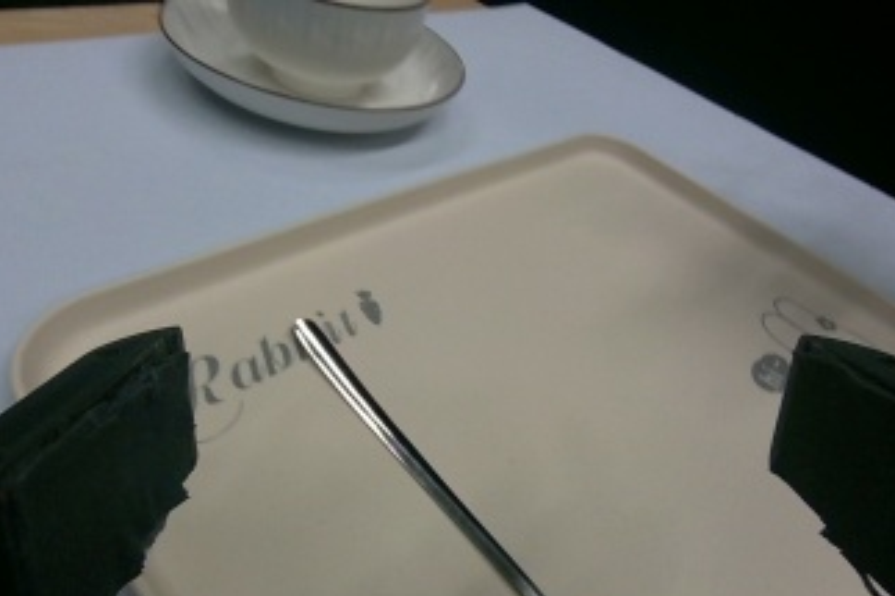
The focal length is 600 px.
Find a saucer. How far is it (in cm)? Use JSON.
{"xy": [350, 117], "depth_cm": 31.4}
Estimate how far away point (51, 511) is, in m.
0.060
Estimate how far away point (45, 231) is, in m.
0.237
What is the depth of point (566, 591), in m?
0.180
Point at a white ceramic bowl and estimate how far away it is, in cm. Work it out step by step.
Pixel: (331, 42)
Edges: (253, 49), (408, 49)
Span in the image = 408 - 253 = 155 px
True span ≈ 8.5 cm
Depth = focal length · true span / span in the image = 600 · 8.5 / 155 = 32.9 cm
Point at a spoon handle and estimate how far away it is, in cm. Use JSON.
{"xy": [325, 358], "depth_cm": 22.2}
